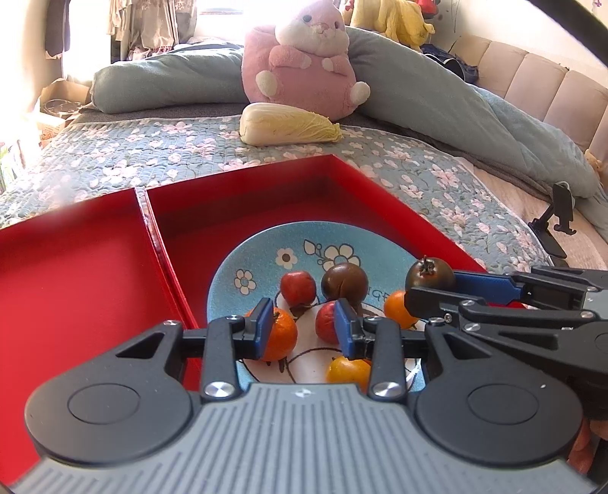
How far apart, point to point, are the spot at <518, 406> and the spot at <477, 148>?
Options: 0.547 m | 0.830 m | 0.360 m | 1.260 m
0.830 m

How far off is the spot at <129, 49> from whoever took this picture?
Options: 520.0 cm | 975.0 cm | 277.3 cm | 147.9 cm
147.9 cm

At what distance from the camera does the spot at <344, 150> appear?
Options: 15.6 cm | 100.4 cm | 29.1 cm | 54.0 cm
54.0 cm

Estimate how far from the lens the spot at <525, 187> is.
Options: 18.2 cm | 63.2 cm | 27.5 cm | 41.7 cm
63.2 cm

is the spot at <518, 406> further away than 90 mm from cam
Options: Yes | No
No

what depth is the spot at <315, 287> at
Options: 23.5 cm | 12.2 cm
23.5 cm

